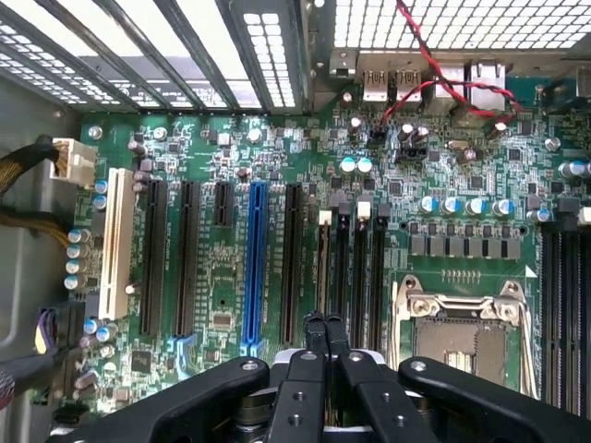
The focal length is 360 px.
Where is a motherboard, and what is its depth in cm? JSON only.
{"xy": [259, 221], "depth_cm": 20.3}
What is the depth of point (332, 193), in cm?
21.1
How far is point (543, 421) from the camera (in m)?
0.076
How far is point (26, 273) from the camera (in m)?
0.195
